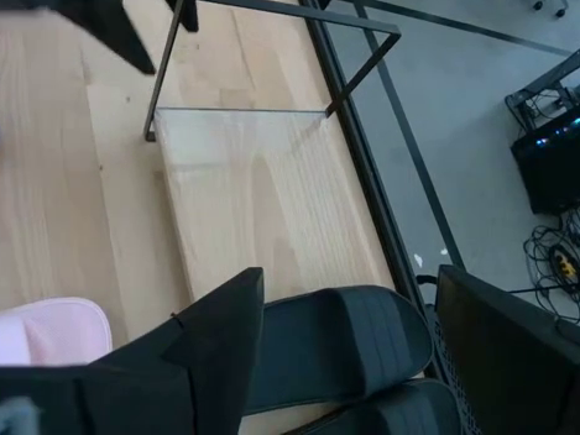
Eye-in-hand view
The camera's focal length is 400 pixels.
Let me know the depth of the black slides located at (345, 336). (in cm) Return JSON.
Answer: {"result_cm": 32.4}
In the wrist cam, what up/down offset separates the end effector's pointing axis from the black slides located at (345, 336)? (in cm) Return JSON. Use signs: + is up.
Answer: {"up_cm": -15.0}
